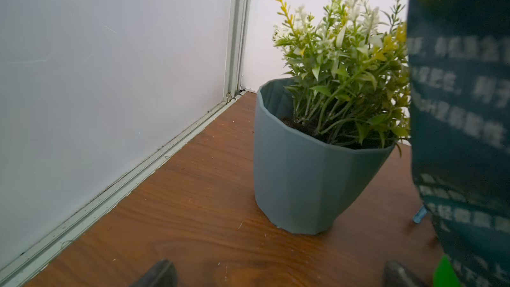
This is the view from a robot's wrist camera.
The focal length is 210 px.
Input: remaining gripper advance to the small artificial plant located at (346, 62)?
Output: The small artificial plant located at (346, 62): 92 millimetres.
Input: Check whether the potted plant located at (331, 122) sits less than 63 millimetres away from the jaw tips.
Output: no
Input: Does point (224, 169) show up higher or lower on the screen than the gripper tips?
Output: Point (224, 169) is higher in the picture.
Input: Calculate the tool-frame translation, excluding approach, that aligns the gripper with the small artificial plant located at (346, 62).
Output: The gripper should go 50 millimetres to the right and 64 millimetres up.
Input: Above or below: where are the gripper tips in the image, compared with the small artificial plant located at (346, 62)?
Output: The gripper tips appear below the small artificial plant located at (346, 62) in the image.
